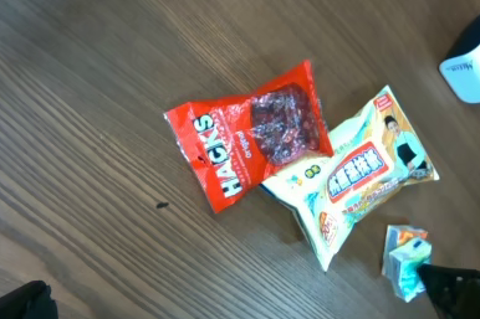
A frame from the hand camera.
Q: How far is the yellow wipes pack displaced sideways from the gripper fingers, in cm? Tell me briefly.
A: Maybe 8.8 cm right.
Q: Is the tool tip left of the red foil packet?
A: No
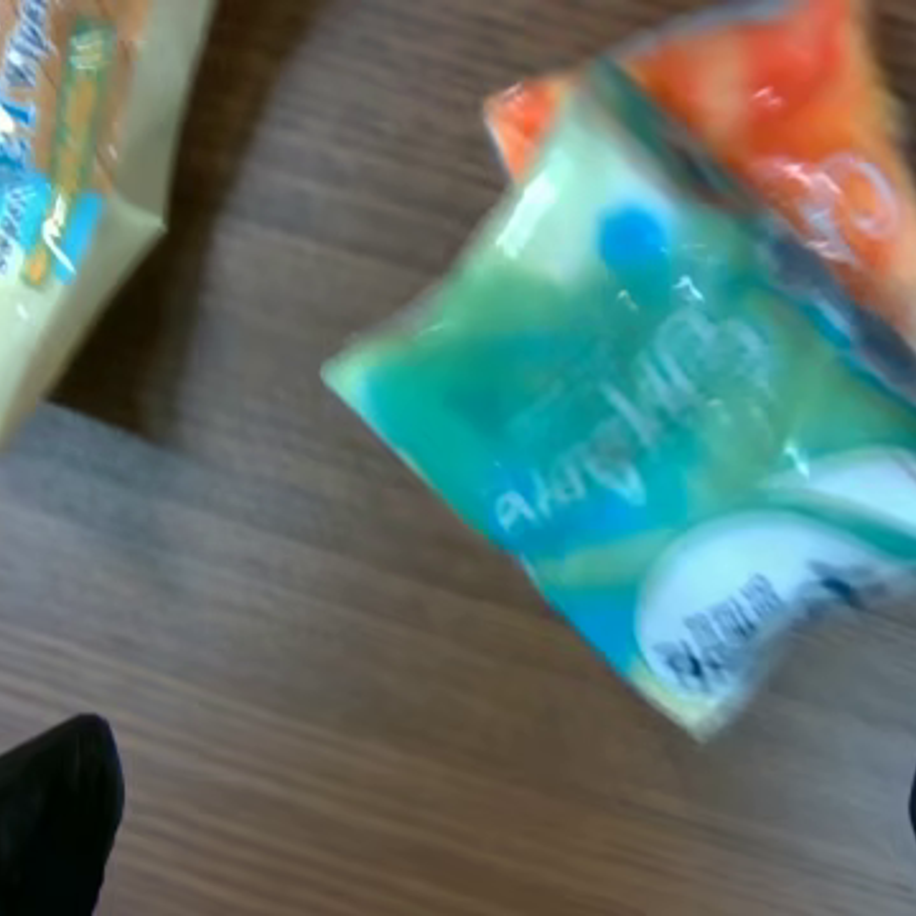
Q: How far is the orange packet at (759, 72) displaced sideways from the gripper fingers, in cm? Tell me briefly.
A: Maybe 3.2 cm right.
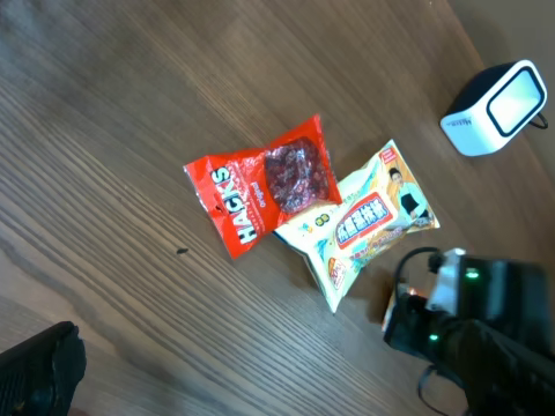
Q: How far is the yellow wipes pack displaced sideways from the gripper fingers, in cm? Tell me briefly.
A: Maybe 8.3 cm right.
